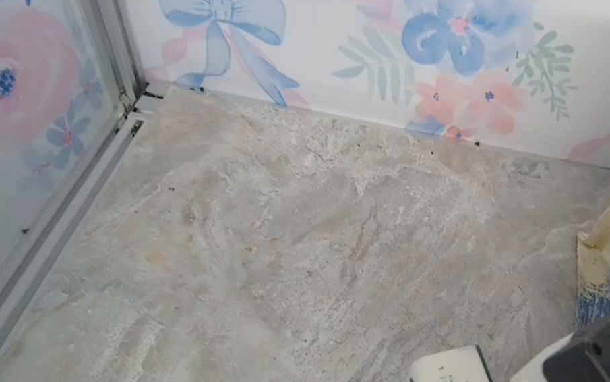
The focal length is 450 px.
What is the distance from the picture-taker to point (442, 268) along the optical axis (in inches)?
17.65

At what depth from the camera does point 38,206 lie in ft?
1.761

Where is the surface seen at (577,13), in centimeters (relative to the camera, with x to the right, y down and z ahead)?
(29.7, -18.3, 43.9)

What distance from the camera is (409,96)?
1.848ft

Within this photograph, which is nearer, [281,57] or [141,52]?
[281,57]

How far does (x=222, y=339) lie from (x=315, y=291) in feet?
0.284

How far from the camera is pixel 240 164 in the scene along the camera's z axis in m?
0.528

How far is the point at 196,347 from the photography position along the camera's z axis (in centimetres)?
40.9

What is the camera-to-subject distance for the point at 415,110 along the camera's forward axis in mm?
574

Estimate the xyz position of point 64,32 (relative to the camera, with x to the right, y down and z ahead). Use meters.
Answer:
(-0.234, -0.153, 0.527)

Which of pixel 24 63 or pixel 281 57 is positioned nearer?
pixel 24 63

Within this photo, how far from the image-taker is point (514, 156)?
54.6cm

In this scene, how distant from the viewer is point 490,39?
0.485 meters

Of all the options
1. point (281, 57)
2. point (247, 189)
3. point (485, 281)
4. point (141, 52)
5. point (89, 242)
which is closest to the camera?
point (485, 281)

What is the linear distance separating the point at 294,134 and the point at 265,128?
0.113ft

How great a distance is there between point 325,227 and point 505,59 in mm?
280

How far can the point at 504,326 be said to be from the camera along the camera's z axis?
409mm

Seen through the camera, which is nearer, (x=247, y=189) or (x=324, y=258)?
(x=324, y=258)

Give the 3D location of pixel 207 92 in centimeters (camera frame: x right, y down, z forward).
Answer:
(-11.8, -12.1, 63.1)

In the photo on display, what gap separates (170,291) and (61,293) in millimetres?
84

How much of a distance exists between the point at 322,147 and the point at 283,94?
0.102 meters

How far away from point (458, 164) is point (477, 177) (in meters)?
0.028

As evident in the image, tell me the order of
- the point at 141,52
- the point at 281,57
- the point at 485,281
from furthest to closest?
the point at 141,52, the point at 281,57, the point at 485,281
